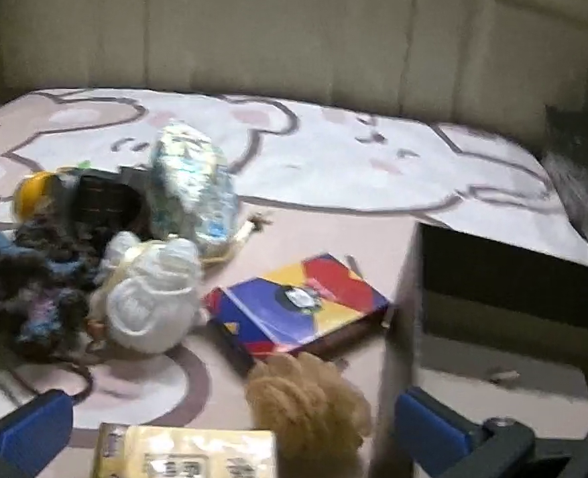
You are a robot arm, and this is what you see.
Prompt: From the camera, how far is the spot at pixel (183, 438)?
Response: 7.3 inches

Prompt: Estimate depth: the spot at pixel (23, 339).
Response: 8.7 inches

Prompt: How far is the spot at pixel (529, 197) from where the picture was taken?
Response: 19.6 inches

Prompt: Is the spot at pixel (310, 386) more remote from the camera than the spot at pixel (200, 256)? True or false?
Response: False

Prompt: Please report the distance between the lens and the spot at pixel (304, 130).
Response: 22.3 inches

